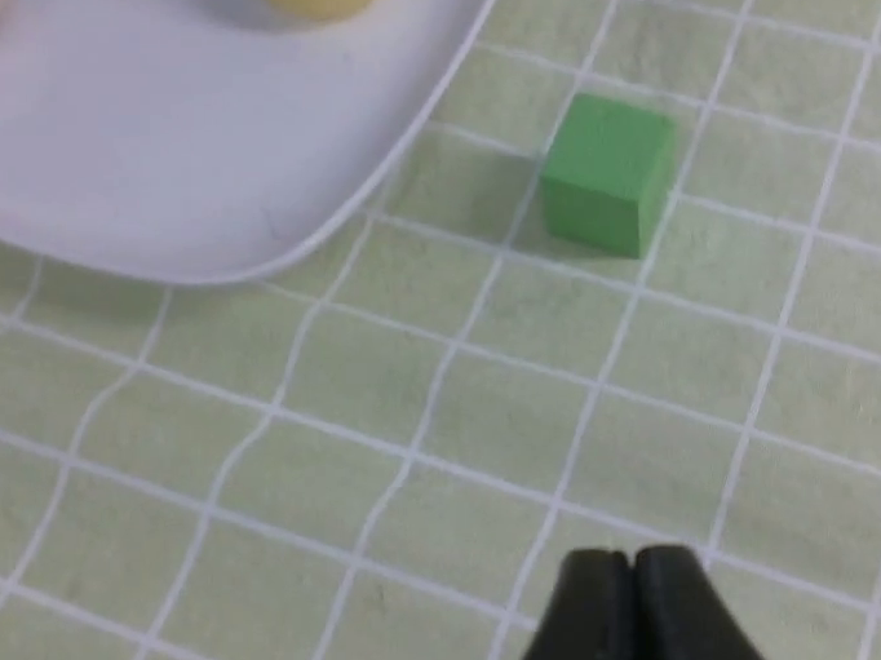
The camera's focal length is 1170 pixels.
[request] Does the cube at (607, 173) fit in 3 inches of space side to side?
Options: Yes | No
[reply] Yes
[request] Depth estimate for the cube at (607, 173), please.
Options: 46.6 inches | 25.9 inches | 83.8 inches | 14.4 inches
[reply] 14.4 inches
